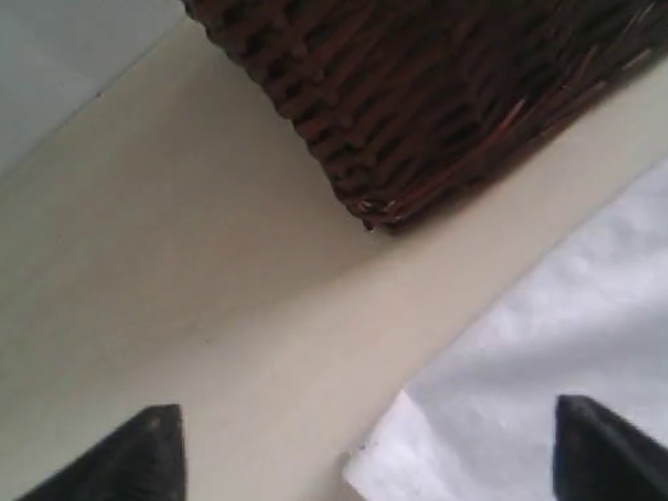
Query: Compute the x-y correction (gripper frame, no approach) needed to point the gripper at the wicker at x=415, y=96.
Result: Right: 1.9 cm; up: 5.3 cm.
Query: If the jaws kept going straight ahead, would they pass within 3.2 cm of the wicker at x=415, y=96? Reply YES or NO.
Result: NO.
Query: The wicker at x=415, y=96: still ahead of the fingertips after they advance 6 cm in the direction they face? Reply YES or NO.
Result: YES.
